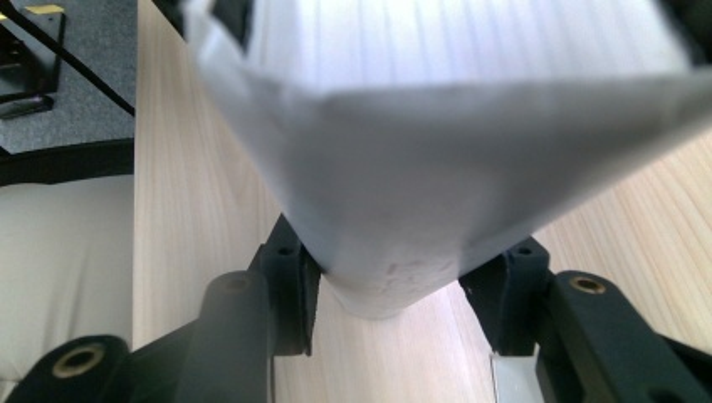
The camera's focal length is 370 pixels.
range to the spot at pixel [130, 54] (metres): 1.118
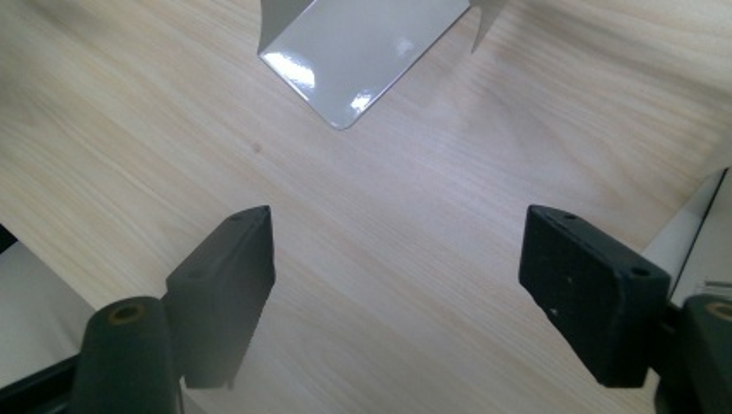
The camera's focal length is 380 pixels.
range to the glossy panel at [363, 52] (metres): 0.246
